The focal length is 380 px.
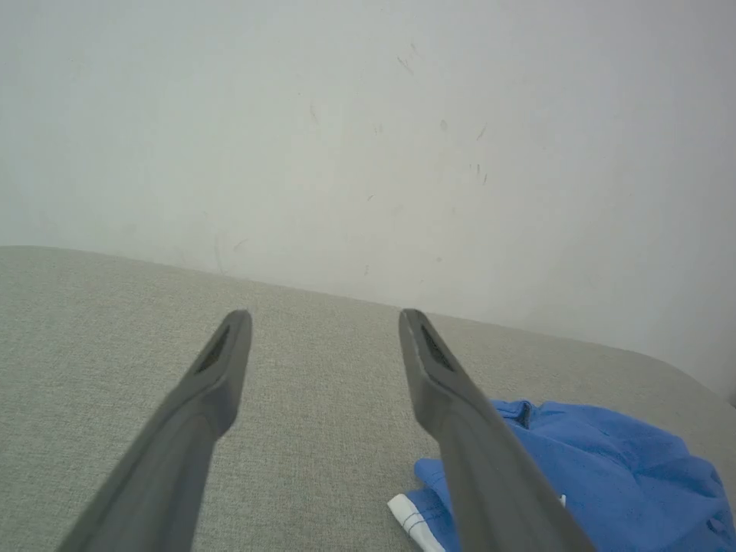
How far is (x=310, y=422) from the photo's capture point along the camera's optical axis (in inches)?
11.17

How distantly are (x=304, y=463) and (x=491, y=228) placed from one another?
21.43 inches

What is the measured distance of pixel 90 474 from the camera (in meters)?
0.21

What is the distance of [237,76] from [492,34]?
0.37 m

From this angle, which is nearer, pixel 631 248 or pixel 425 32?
pixel 425 32

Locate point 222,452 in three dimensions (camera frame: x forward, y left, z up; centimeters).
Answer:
(24.2, 9.5, -11.5)

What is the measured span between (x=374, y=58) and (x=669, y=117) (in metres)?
0.50

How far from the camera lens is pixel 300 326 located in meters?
0.41

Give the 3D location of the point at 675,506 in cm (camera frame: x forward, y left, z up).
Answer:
(22.8, -17.9, -13.4)

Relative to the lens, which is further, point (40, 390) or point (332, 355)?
point (332, 355)

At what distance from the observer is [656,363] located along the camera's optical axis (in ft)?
2.01

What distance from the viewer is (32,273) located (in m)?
0.38

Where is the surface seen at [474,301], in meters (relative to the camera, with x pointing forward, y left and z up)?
(0.748, -0.201, -0.049)

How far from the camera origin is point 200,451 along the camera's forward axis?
0.227 ft

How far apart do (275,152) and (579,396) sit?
514 mm

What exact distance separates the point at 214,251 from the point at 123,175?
180 millimetres

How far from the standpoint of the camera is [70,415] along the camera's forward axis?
0.23m

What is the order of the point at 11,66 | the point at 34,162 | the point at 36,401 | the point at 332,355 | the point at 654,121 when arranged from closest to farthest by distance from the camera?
the point at 36,401 → the point at 332,355 → the point at 11,66 → the point at 34,162 → the point at 654,121

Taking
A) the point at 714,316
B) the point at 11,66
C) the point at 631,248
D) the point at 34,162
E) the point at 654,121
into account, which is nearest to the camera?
the point at 11,66

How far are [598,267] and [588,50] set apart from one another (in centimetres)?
38.2

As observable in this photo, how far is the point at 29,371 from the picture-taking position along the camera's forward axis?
0.26 meters

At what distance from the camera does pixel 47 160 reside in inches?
20.92

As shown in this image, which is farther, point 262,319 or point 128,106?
point 128,106
